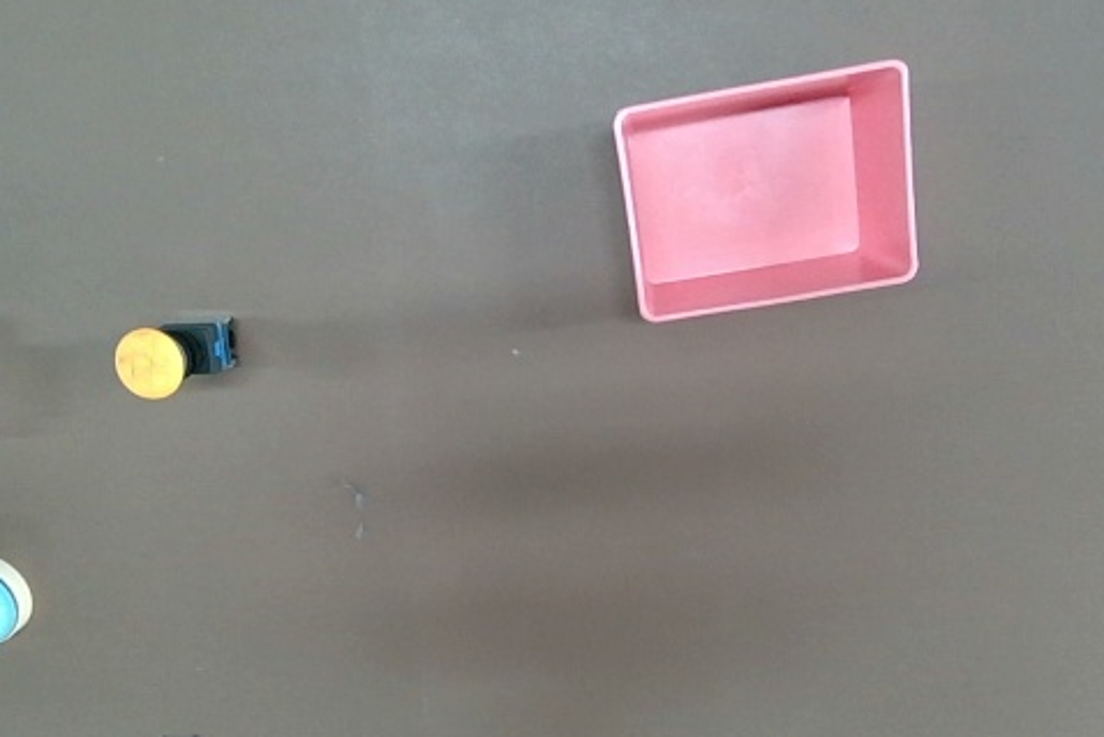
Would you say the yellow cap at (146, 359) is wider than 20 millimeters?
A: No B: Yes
B
